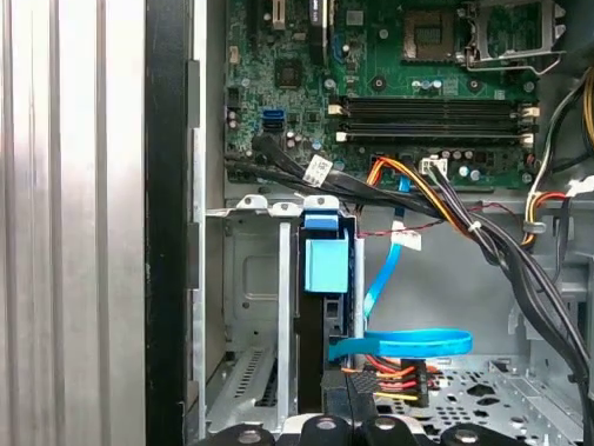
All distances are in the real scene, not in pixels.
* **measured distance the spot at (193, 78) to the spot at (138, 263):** 22.5 centimeters
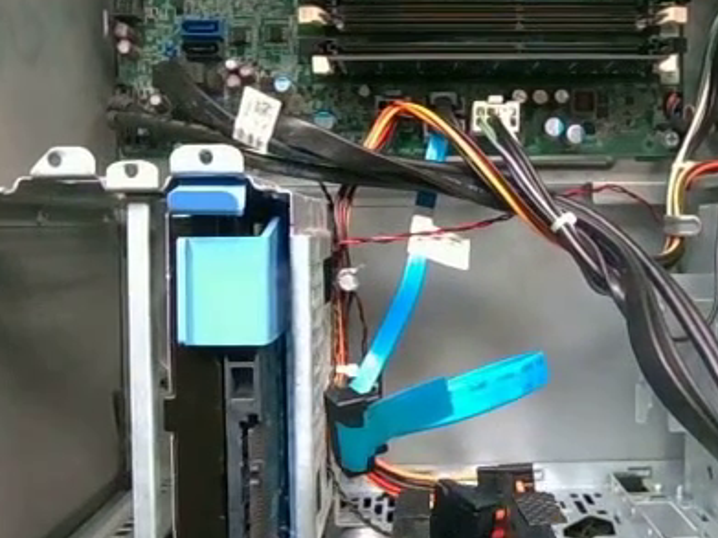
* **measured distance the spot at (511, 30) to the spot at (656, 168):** 8.9 centimeters
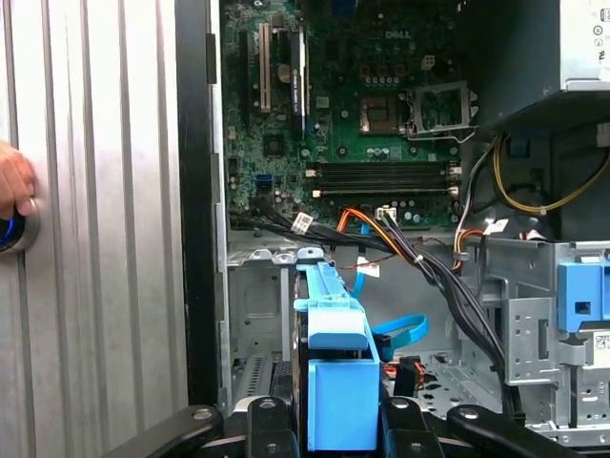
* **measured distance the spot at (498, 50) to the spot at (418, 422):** 34.5 centimeters
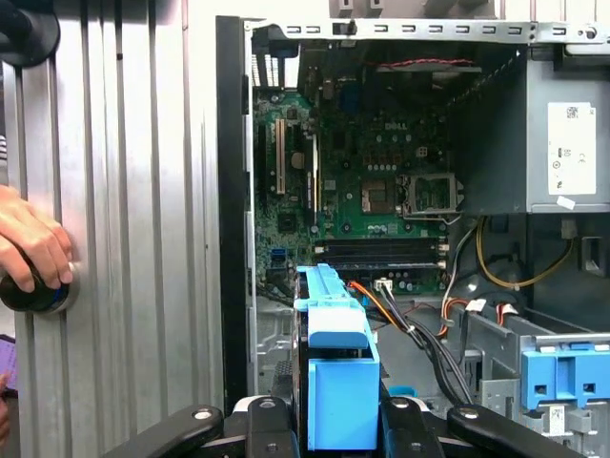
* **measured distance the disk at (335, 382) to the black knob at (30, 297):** 43.1 centimeters
